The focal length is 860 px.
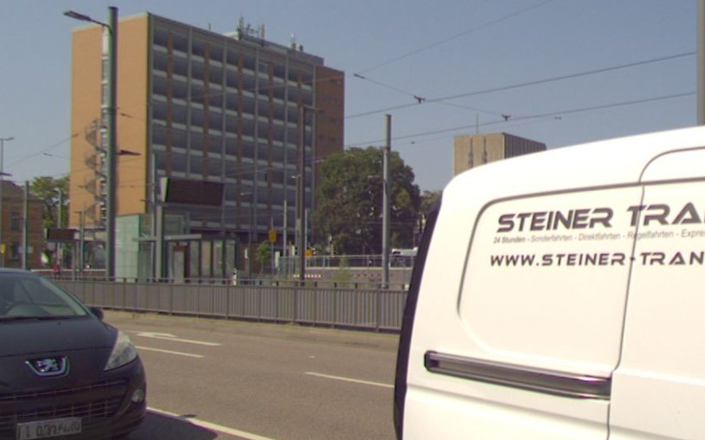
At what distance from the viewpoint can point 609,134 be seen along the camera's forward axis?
91.1 inches

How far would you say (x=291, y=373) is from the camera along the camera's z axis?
40.4 ft

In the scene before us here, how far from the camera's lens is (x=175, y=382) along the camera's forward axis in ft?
37.6

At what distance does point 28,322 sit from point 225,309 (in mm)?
14293

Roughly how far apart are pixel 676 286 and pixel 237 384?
372 inches

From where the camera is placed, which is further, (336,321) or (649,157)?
(336,321)

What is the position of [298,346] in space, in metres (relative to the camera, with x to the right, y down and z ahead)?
(-1.00, 2.40, 17.37)

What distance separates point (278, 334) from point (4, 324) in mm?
11933

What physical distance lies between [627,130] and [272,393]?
843 cm

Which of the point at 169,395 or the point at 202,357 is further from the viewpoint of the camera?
the point at 202,357

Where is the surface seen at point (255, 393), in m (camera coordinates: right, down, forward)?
(-1.05, 1.93, 10.18)

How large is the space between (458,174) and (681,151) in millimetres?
817

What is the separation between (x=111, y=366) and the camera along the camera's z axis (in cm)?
701

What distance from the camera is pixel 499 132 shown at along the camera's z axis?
2556mm

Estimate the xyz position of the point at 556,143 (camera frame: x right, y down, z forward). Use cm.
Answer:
(61, -23, 254)

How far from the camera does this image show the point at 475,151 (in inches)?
103

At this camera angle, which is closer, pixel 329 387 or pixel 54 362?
pixel 54 362

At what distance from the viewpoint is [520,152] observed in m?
2.55

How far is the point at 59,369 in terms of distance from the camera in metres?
6.63

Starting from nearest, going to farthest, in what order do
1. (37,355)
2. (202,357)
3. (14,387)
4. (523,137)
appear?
(523,137)
(14,387)
(37,355)
(202,357)

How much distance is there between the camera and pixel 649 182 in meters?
2.12

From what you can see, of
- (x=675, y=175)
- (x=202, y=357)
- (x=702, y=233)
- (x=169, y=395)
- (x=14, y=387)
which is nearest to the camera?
(x=702, y=233)

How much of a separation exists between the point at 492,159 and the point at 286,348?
14.5m
